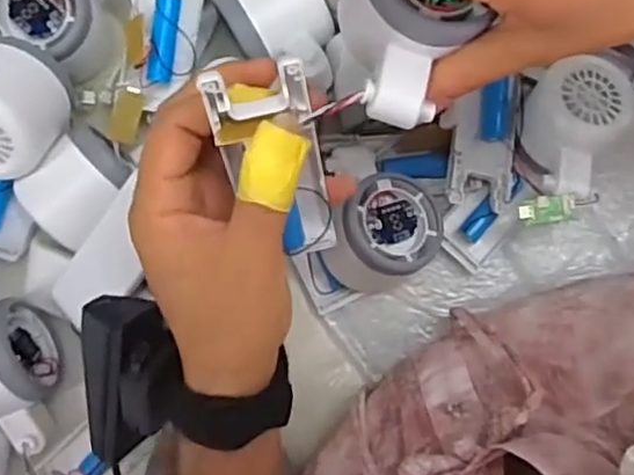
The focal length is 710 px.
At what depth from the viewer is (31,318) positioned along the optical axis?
421 mm

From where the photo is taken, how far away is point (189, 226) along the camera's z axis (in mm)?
282

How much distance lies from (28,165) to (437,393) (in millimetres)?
242

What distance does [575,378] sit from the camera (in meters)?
0.328

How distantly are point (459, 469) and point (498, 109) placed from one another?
0.215 metres

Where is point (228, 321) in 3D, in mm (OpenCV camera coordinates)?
(-34, 34, 287)

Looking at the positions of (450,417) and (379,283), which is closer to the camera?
(450,417)

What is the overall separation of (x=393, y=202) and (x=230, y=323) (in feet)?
0.473

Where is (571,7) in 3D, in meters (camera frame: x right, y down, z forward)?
(0.086, -0.077, 0.229)

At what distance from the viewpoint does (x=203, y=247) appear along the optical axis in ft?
0.922

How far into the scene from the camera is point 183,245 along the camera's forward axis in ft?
0.929

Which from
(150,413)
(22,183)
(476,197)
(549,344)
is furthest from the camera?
(476,197)

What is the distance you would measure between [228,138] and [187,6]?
0.181 metres

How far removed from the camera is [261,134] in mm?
262

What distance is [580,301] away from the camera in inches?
14.06

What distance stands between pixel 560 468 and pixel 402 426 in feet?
0.336

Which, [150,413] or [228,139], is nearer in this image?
[228,139]

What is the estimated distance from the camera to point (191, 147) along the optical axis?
0.940ft

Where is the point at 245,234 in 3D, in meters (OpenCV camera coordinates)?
(-0.026, -0.001, 0.274)

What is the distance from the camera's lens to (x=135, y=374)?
1.023 feet

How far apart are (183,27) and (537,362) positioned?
0.896ft

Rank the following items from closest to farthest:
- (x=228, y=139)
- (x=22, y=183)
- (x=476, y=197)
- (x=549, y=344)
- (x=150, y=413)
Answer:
(x=228, y=139)
(x=150, y=413)
(x=549, y=344)
(x=22, y=183)
(x=476, y=197)

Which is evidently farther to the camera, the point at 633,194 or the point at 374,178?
the point at 633,194
